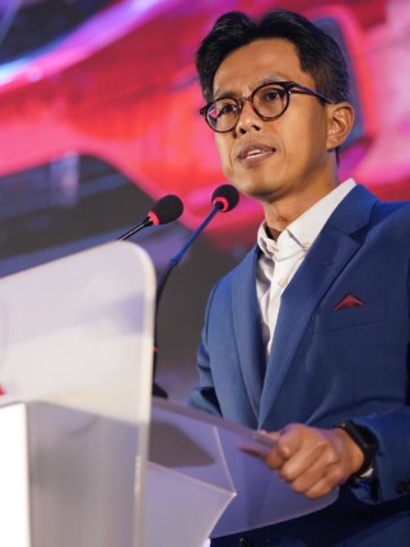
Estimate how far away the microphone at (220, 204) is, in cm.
320.0
